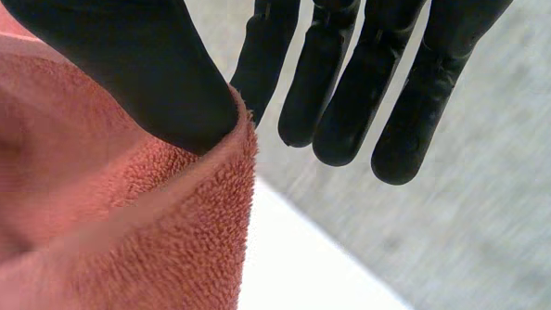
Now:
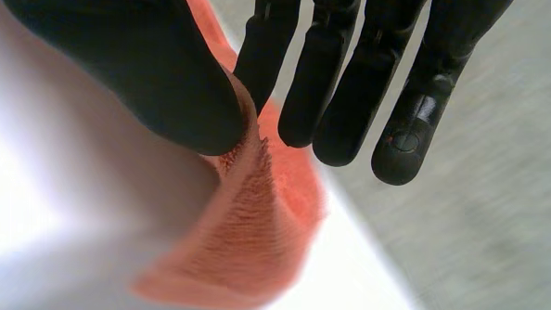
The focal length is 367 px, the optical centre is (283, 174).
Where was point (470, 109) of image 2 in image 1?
[452, 154]
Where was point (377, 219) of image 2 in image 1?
[399, 280]
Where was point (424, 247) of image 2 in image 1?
[454, 297]
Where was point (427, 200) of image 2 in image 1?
[441, 249]
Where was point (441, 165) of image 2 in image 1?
[443, 213]
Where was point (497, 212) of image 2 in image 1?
[512, 244]
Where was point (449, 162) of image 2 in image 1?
[450, 208]
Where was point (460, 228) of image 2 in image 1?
[483, 269]
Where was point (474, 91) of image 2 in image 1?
[450, 137]
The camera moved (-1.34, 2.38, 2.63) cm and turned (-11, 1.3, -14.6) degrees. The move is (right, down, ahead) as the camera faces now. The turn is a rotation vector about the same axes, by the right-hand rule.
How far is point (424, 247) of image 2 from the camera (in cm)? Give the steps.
Match in image 1: (454, 297)
Lens distortion: small
Without the rotation = (454, 297) rotated by (11, -1.3, 14.6) degrees = (410, 257)
Disparity in x = 410 - 424 = -14 px
Pixels from centre = 410 - 283 = 127 px
Depth = (focal length * move right - pixels from centre * move ahead) / disparity = (367 * (-1.34) - 127 * 2.63) / (-14) = (-491.78 - 334.01) / (-14) = -825.79 / (-14) = 59.0 cm
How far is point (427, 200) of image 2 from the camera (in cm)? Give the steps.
Match in image 1: (441, 249)
Lens distortion: small
Without the rotation = (441, 249) rotated by (11, -1.3, 14.6) degrees = (413, 213)
Disparity in x = 413 - 427 = -14 px
Pixels from centre = 413 - 283 = 130 px
Depth = (focal length * move right - pixels from centre * move ahead) / disparity = (367 * (-1.34) - 130 * 2.63) / (-14) = (-491.78 - 341.9) / (-14) = -833.68 / (-14) = 59.5 cm
